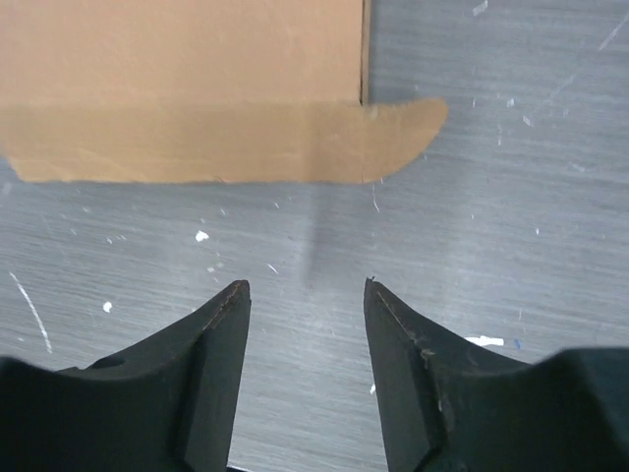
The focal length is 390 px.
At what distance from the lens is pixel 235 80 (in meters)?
0.236

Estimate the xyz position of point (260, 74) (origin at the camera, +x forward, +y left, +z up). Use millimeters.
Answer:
(234, 29, 101)

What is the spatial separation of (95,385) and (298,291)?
0.264 meters

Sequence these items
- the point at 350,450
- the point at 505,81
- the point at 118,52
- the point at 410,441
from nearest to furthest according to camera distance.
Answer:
the point at 410,441, the point at 118,52, the point at 505,81, the point at 350,450

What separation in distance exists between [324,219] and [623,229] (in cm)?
21.6

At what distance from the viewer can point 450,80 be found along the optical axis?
11.18 inches

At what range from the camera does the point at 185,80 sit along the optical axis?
24.1 centimetres

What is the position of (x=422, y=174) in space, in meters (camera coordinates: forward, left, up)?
(0.290, -0.085, 0.050)

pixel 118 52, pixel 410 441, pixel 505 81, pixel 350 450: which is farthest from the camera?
pixel 350 450

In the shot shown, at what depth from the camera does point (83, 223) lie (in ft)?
1.076

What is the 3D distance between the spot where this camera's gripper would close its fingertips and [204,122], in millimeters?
149

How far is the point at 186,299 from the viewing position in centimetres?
32.0

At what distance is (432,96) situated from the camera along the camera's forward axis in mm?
286

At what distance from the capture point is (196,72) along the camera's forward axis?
9.44 inches

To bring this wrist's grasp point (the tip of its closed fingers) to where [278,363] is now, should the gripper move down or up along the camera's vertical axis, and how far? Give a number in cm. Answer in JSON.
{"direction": "down", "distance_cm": 8.2}

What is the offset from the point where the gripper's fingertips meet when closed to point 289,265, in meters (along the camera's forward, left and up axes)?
(0.158, 0.014, -0.002)

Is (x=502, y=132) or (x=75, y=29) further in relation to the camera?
(x=502, y=132)

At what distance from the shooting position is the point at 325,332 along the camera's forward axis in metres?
0.307

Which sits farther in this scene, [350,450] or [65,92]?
[350,450]

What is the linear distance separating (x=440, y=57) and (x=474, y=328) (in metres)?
0.205

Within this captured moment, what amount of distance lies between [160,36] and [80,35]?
0.181 feet

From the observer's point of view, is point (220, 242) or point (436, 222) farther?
point (220, 242)

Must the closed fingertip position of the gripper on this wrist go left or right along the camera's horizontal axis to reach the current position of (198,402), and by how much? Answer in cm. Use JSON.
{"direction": "left", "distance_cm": 2.2}

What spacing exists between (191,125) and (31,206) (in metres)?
0.192

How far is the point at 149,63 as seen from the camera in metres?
0.244

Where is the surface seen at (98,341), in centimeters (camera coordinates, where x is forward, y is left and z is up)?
(33.3, 18.3, -8.8)

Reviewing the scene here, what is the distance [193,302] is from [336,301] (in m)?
0.119
